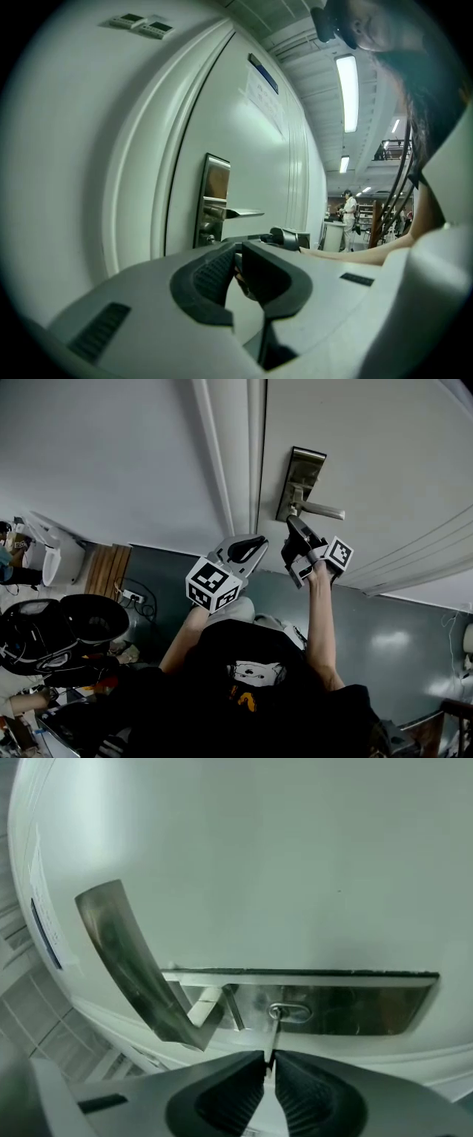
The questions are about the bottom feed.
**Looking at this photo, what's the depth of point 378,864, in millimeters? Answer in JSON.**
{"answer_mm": 62}

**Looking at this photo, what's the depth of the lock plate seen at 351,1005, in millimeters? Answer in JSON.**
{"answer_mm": 96}

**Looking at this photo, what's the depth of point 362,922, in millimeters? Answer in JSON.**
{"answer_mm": 79}

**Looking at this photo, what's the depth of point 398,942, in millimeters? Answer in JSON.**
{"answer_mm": 71}

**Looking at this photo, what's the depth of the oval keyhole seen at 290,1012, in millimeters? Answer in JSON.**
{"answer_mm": 118}

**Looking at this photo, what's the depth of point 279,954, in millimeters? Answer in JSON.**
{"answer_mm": 110}

